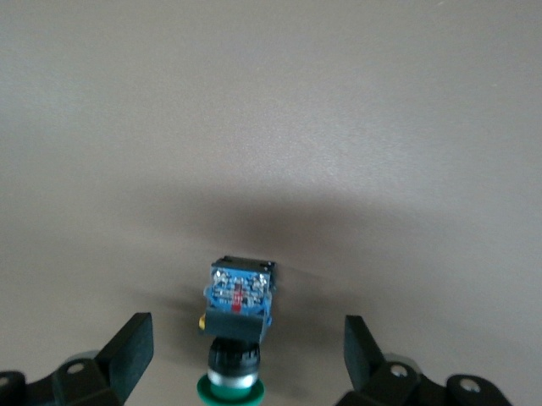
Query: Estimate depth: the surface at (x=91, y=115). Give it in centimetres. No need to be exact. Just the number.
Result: 21
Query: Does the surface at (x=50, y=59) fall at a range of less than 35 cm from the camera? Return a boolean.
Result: true
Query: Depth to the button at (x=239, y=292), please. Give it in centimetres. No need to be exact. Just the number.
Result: 17
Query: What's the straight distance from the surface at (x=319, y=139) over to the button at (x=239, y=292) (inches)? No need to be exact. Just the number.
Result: 4
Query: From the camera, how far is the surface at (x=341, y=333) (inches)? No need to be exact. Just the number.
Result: 8
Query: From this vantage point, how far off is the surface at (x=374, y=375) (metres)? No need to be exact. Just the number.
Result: 0.10
